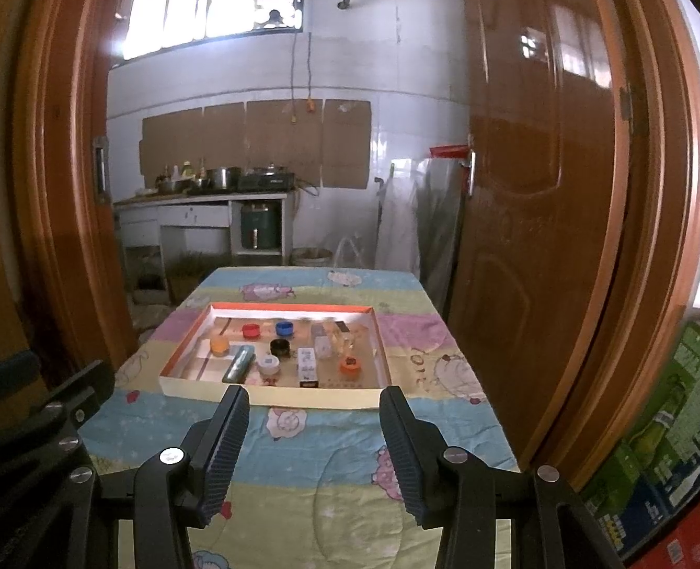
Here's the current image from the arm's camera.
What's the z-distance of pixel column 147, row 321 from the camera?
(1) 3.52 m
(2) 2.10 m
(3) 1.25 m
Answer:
(3)
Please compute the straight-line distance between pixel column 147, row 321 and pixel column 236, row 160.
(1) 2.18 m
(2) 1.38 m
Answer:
(2)
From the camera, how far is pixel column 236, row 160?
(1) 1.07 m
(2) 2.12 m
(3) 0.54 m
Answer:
(2)
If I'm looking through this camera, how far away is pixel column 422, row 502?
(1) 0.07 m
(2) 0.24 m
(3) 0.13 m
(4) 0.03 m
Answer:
(1)
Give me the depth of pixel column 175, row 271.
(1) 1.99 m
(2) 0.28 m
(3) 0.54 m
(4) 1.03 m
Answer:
(1)
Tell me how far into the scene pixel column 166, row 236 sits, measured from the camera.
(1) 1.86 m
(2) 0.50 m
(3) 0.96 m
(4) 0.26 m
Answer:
(1)
